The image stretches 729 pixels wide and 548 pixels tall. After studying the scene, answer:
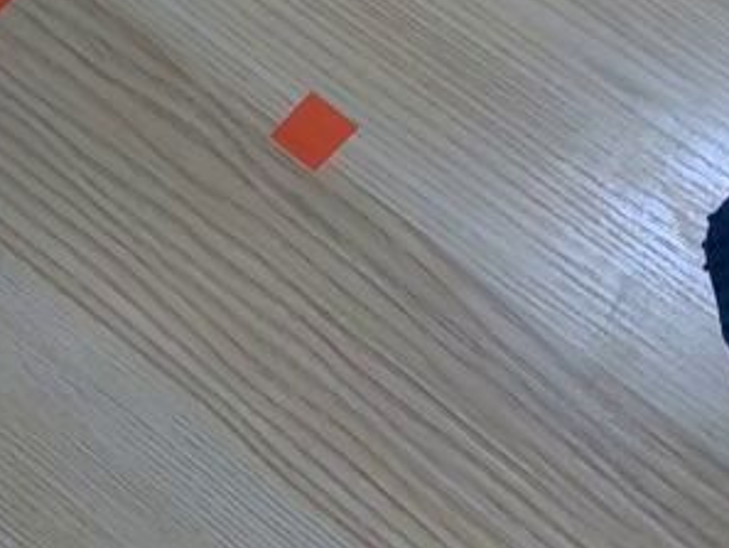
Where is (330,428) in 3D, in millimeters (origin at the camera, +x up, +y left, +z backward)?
(-44, 10, -284)

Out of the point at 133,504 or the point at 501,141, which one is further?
the point at 501,141

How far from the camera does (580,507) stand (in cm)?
27.8

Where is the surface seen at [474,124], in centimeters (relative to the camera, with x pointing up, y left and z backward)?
(4.8, -3.5, -30.3)

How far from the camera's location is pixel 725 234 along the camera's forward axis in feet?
0.363

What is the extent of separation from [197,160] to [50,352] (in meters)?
0.071

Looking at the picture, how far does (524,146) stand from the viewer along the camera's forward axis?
301 mm

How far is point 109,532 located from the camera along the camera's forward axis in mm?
279

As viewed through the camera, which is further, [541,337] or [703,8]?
[703,8]

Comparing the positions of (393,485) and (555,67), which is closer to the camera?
(393,485)

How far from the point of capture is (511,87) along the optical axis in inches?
12.00

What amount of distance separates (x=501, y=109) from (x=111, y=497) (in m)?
0.164

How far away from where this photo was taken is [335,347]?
0.947 ft

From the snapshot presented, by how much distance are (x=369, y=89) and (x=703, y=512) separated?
0.162m

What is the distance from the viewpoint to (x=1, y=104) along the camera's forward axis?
30.6 cm

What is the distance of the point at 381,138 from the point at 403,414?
0.280ft

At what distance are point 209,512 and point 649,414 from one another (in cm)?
13.0

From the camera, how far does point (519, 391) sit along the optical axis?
0.935 ft

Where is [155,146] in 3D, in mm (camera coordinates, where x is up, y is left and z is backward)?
(40, 65, -302)

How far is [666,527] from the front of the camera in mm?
276

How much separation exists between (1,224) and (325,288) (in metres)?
0.101
